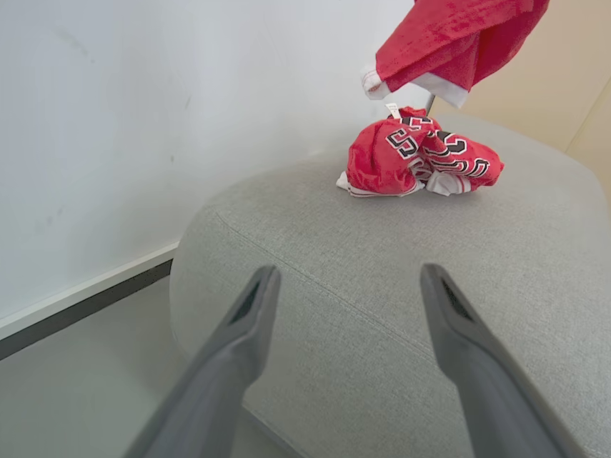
Find the depth of the surface at (41, 311). Reply in plain English. Answer: The range from the camera to the surface at (41, 311) is 0.560 meters.
Depth check: which is nearer the camera, the surface at (84, 323) or the seat at (527, 246)? Reply in plain English. Answer: Depth-wise, of the surface at (84, 323) and the seat at (527, 246), the nearer is the seat at (527, 246).
distance camera the surface at (271, 208)
Reply in plain English. Answer: The z-distance from the camera to the surface at (271, 208) is 0.415 meters.
Depth estimate for the surface at (574, 361), please. Reply in plain English. Answer: The depth of the surface at (574, 361) is 0.290 meters.
Which is nearer in depth, the surface at (121, 29) or the surface at (264, 133)? Reply in plain English. Answer: Comparing how far the surface at (121, 29) and the surface at (264, 133) are from the camera, the nearer is the surface at (121, 29).
